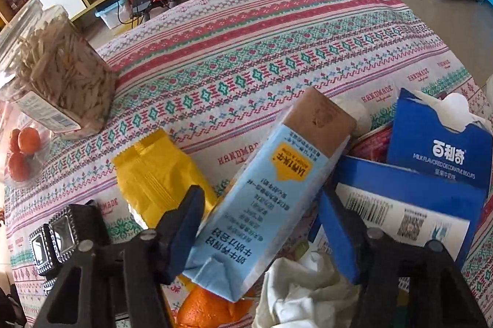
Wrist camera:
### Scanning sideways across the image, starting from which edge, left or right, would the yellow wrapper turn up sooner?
left

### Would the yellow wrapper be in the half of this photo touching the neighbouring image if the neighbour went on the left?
yes

